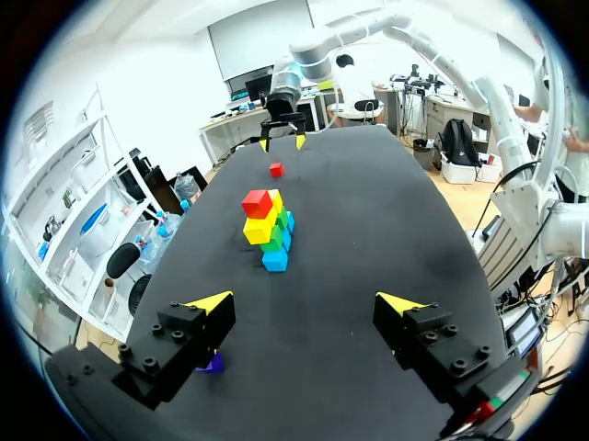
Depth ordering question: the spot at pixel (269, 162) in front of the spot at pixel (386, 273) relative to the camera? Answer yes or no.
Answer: No.
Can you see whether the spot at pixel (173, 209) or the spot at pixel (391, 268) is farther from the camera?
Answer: The spot at pixel (173, 209) is the more distant one.
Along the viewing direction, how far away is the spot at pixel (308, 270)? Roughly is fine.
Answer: Looks like 0.30 metres.
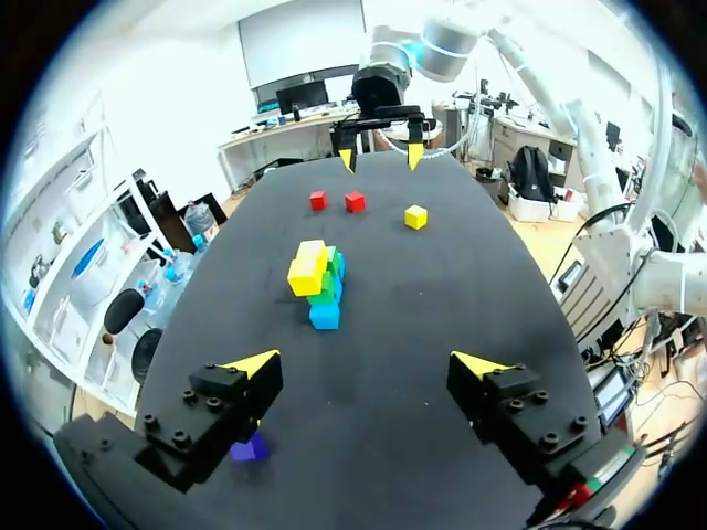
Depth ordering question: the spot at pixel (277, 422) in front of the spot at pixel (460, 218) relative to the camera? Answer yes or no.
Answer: Yes.
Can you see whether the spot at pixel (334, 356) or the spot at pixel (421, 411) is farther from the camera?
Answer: The spot at pixel (334, 356) is the more distant one.
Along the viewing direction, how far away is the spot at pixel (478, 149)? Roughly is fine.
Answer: Looks like 2.25 metres.
